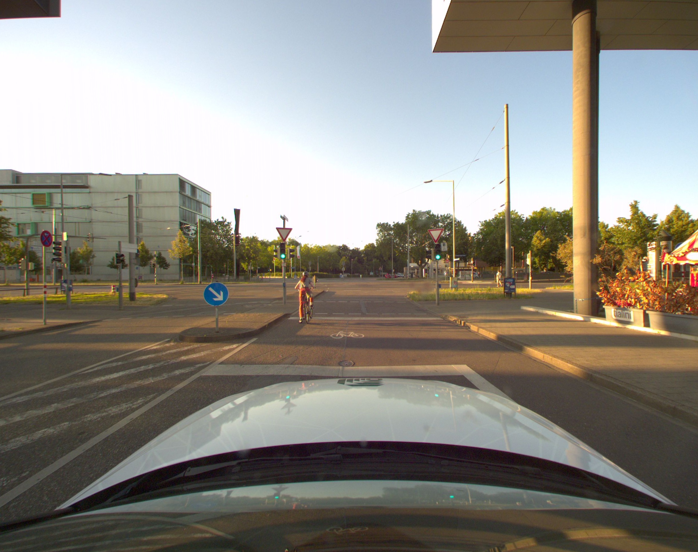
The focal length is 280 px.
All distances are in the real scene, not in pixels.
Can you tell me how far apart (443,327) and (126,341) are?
28.0ft

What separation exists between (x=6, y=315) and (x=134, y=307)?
4.43 metres

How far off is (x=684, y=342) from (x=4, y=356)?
14.0m

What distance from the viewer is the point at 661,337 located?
577cm

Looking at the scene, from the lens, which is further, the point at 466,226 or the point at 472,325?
the point at 466,226

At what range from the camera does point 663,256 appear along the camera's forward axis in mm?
7547

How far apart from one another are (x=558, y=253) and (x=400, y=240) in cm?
5409

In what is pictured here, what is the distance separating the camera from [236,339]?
6.83 meters

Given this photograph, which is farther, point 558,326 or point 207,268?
point 207,268

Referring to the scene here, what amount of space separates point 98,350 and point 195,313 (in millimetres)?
6101

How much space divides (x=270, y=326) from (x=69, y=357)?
14.0ft

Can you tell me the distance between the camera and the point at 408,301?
16.2 meters

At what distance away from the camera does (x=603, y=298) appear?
7.44m

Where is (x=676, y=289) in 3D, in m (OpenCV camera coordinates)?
(7.28, 0.29, 5.92)

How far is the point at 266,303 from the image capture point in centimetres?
1552

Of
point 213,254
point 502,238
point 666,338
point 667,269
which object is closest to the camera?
point 666,338

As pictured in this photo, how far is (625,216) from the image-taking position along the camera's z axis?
22865mm

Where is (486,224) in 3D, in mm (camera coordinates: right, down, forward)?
(35801, -13328, 70635)

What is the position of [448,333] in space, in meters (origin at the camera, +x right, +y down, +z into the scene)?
(2.69, 1.52, 7.33)

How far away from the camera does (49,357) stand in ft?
19.3

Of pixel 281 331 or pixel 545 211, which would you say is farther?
pixel 545 211

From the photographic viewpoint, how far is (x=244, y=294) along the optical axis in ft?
72.5

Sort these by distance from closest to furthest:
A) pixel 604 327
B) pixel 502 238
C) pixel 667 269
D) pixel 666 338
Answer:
pixel 666 338, pixel 604 327, pixel 667 269, pixel 502 238
